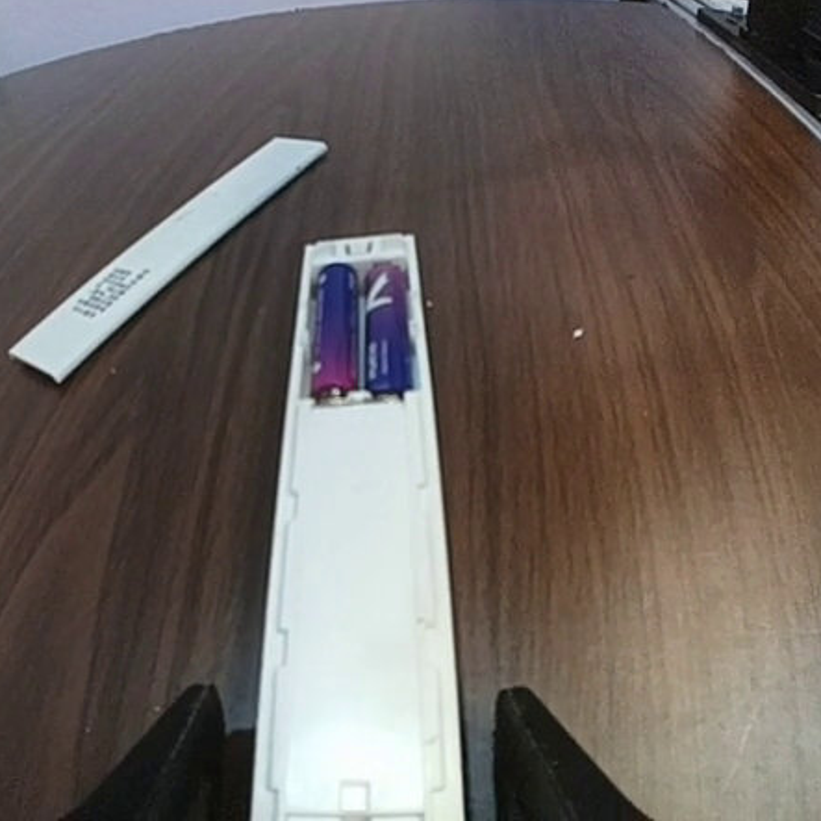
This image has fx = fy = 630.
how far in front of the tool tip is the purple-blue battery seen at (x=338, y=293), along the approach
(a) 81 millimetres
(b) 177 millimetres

a

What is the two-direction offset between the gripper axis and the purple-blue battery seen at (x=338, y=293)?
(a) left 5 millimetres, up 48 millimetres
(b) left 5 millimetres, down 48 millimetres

a

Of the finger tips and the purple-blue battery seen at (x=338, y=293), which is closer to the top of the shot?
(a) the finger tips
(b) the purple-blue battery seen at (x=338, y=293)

b

